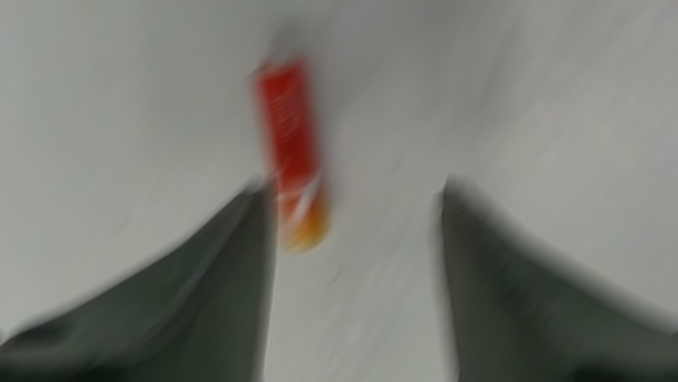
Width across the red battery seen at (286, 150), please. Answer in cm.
1.0 cm.
